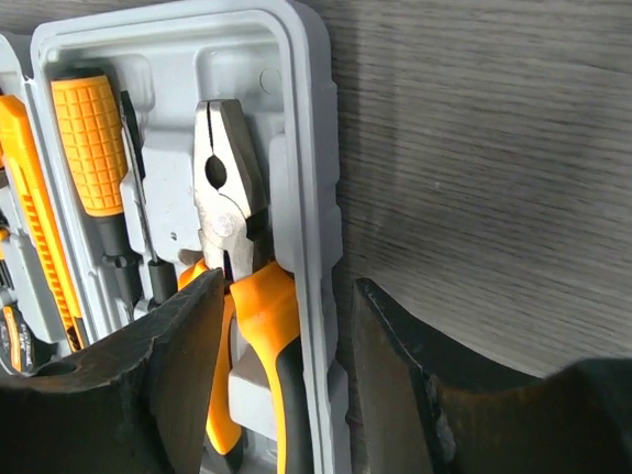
The estimated depth of the surface at (213, 301) from the camera is 13 cm.
Between the surface at (401, 427) and the surface at (174, 185), the distance is 12 cm.
Relative to the camera, the surface at (95, 240) sits at a depth of 20 cm.
The surface at (189, 439) sits 10 cm from the camera.
The surface at (189, 439) lies at a distance from the surface at (529, 200) of about 10 cm.
Measured point to point, the surface at (52, 31) and the surface at (213, 301) are 12 cm apart.
The z-distance from the camera to the surface at (401, 427) is 8 cm.
Comparing the surface at (529, 200) and the surface at (52, 31), the smaller distance from the camera belongs to the surface at (529, 200).
